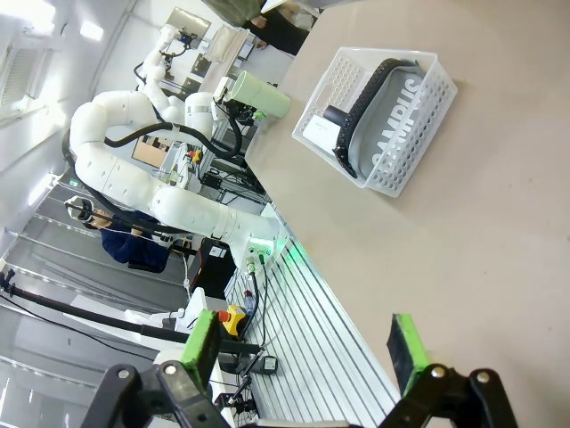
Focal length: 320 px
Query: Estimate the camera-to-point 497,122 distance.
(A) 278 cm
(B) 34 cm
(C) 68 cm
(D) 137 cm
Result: (B) 34 cm
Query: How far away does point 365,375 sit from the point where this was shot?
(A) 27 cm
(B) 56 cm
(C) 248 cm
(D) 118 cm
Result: (B) 56 cm
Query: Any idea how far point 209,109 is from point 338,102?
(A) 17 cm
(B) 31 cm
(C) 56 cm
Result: (C) 56 cm
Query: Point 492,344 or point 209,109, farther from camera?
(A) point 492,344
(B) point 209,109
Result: (B) point 209,109
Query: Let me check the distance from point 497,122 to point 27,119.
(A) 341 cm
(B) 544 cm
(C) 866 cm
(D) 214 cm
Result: (A) 341 cm
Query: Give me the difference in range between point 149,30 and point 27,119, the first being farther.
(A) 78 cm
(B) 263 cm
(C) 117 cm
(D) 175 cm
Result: (D) 175 cm
